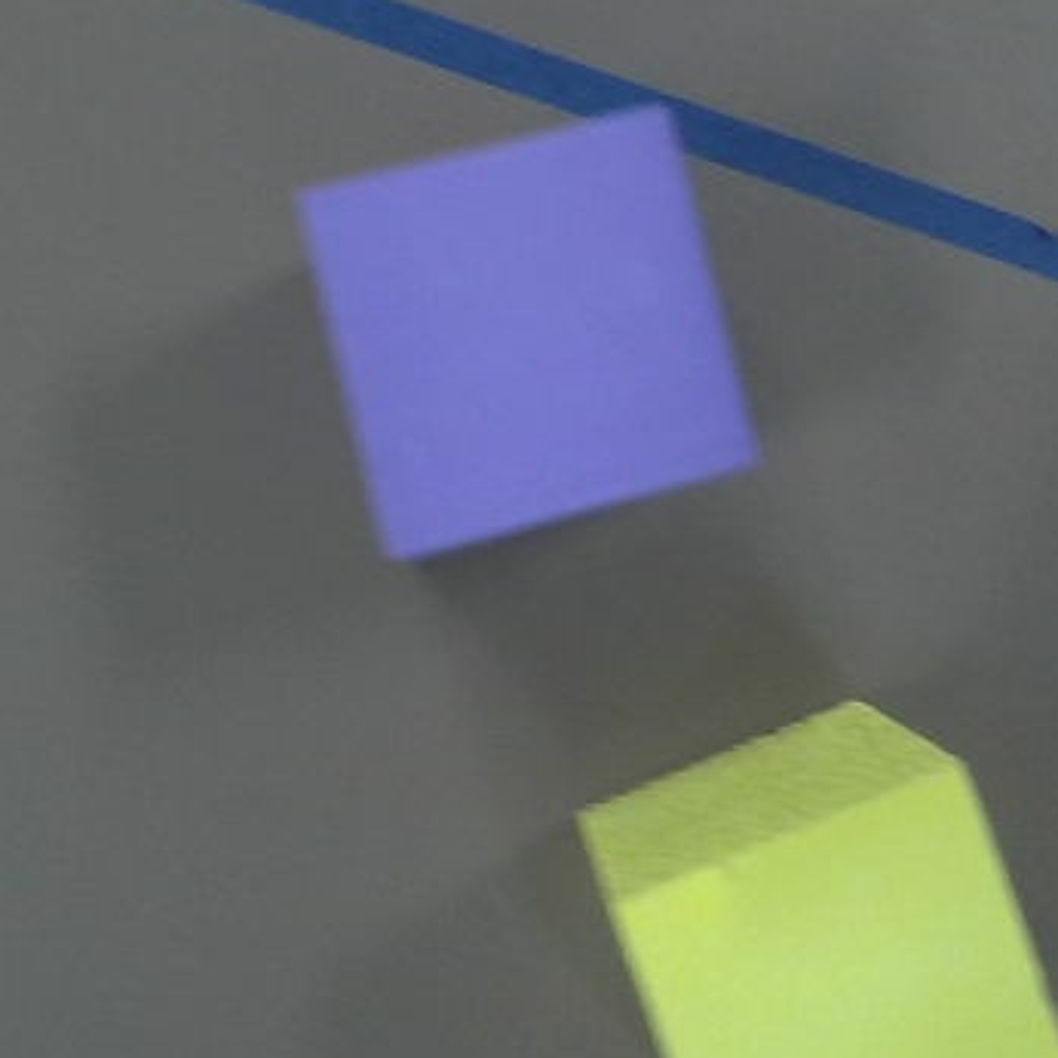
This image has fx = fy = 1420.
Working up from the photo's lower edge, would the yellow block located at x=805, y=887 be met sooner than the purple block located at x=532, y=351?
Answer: yes
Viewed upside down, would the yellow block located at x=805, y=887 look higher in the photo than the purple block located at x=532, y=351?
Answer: yes
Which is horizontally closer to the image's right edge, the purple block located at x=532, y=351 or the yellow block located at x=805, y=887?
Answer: the yellow block
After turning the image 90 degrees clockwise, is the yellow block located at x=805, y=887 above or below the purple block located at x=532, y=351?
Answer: below
